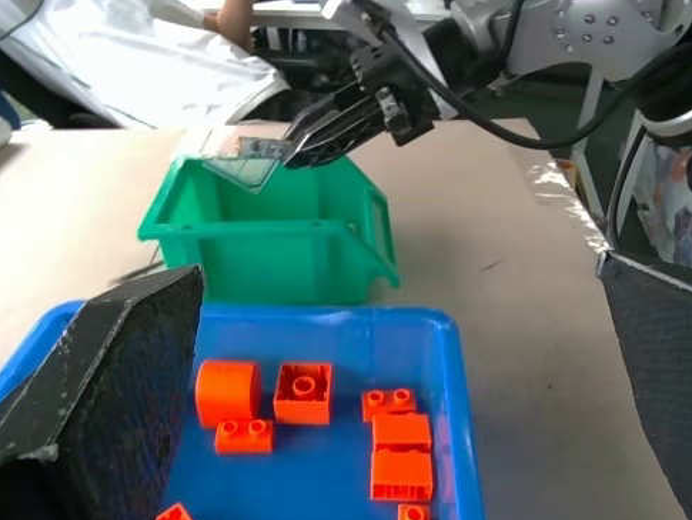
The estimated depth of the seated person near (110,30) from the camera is 93.2 centimetres.
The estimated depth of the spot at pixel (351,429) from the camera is 30.2 centimetres.
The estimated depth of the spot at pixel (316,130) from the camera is 34.3 centimetres.
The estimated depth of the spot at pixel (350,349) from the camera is 30.4 centimetres.
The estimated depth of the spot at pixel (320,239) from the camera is 34.2 centimetres.
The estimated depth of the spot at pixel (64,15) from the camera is 92.4 centimetres.
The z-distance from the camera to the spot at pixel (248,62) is 99.2 centimetres.
